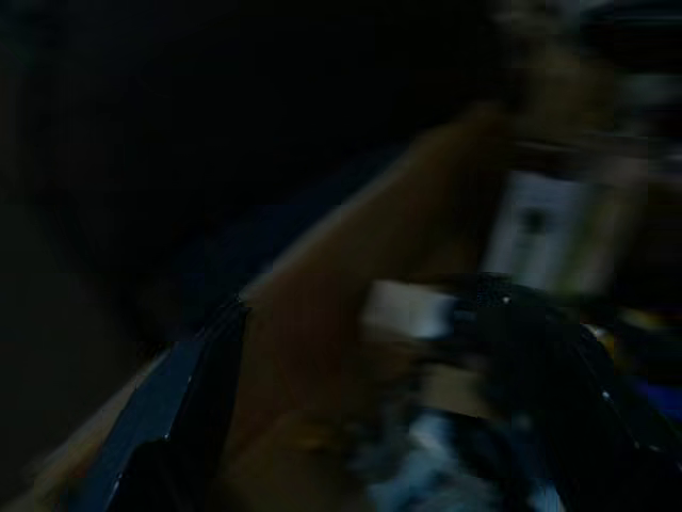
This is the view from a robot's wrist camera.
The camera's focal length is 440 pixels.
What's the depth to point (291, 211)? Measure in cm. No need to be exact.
About 34 cm
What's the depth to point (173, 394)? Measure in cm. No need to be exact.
About 7 cm
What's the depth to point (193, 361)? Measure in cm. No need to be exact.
About 8 cm
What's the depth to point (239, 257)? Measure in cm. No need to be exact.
About 32 cm
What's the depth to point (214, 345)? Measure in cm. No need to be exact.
About 8 cm
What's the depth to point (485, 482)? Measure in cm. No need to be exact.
About 29 cm
